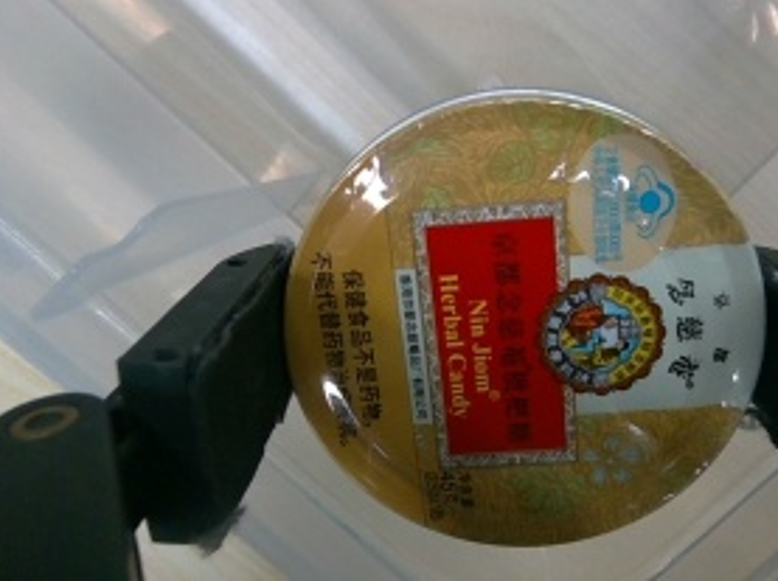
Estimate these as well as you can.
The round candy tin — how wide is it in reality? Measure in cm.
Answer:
5.9 cm.
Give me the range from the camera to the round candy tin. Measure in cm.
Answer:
7.6 cm.
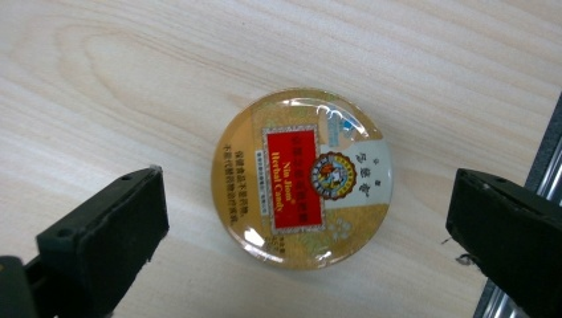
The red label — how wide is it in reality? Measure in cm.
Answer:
1.5 cm.
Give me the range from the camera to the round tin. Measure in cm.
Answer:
10.9 cm.
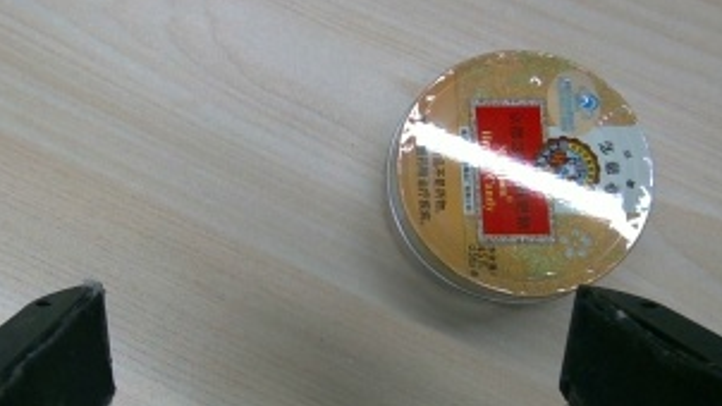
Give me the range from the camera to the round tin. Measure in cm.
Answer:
13.8 cm.
